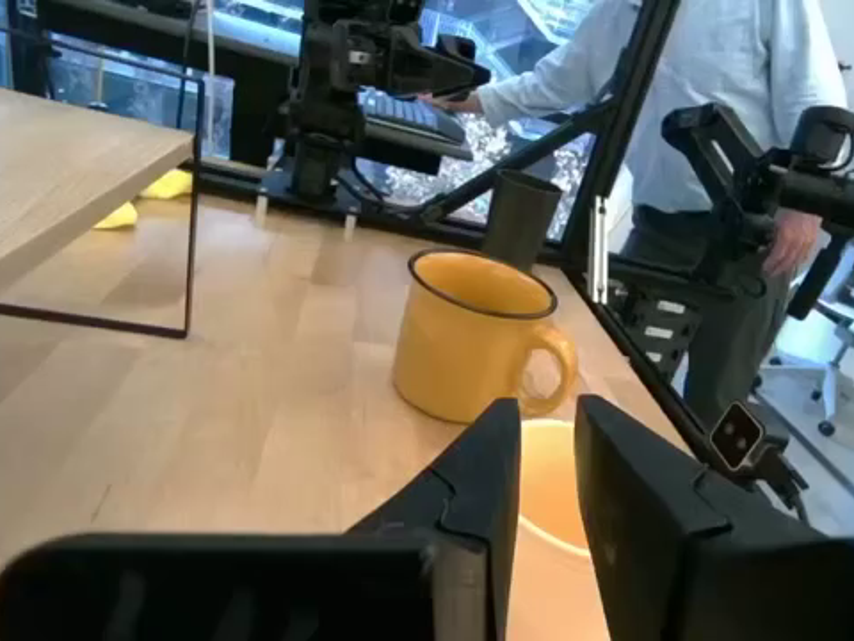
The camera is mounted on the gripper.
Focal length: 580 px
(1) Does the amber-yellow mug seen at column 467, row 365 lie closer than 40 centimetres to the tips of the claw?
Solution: Yes.
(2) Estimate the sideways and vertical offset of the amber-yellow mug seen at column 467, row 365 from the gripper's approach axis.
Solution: Left 3.0 centimetres; down 10.8 centimetres.
